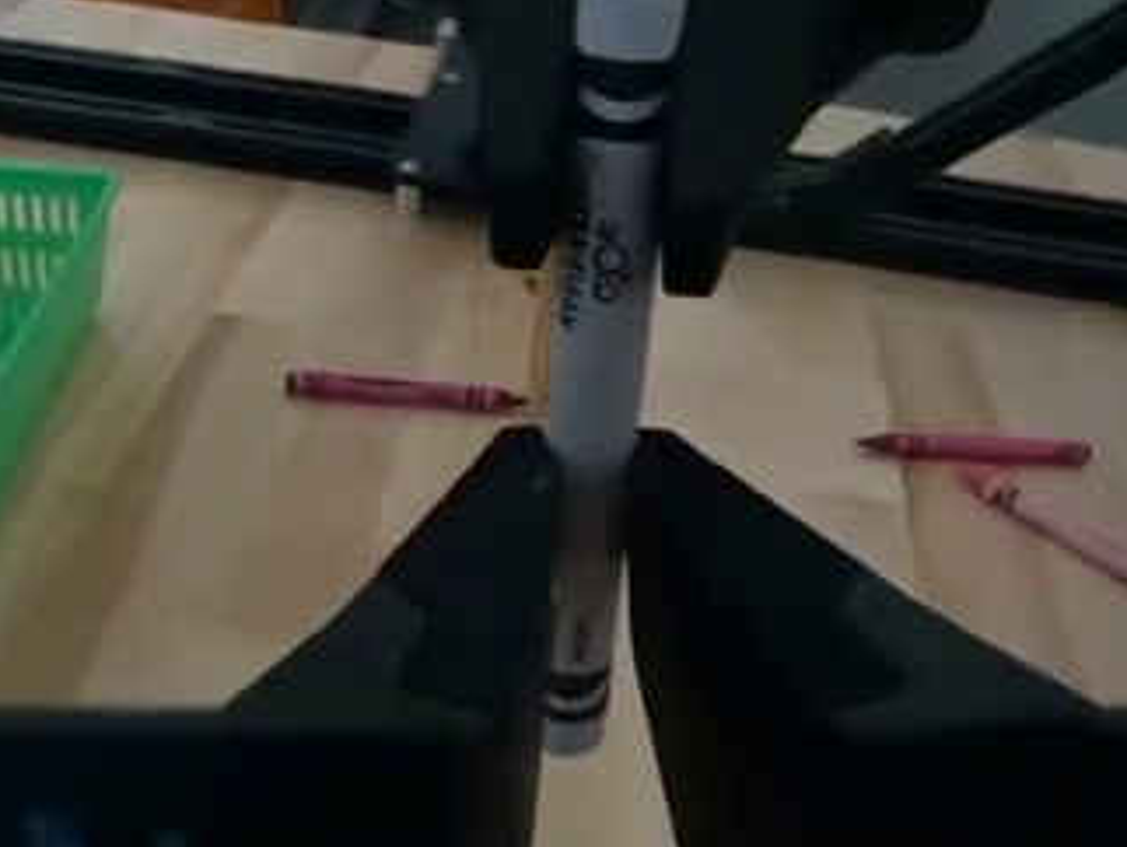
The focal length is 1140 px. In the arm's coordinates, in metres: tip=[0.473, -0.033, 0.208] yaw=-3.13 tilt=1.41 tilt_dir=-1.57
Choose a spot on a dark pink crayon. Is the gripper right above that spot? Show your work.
Dark pink crayon: pixel (950, 446)
Spot straight below the gripper: (606, 490)
Offset right in the picture ≈ 0.179 m
Offset up in the picture ≈ 0.265 m
Picture right, in the arm's axes = (cos(yaw), sin(yaw)) = (cos(-3.13), sin(-3.13)) = (-1.000, -0.012)
Picture up, in the arm's axes = (-sin(yaw), cos(yaw)) = (0.012, -1.000)
Move = offset right × picture right + offset up × picture up = 0.179 × (-1.000, -0.012) + 0.265 × (0.012, -1.000) = (-0.176, -0.267) m
Target = tip + move = (0.473, -0.033) + (-0.176, -0.267) = (0.297, -0.300) m
Length of the move = √((-0.176)² + (-0.267)²) = 0.320 m
Lined up (within 0.02 m)? 0.320 ≥ 0.02, so no
